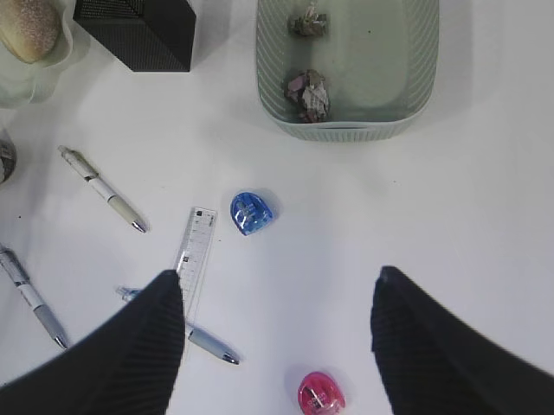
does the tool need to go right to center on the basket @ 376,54 Yes
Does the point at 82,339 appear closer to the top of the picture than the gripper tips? No.
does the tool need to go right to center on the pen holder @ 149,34 No
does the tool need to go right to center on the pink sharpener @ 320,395 Yes
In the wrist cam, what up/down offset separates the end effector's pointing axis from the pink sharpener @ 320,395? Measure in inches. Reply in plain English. Go 10 inches down.
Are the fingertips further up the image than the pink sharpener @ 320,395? Yes.
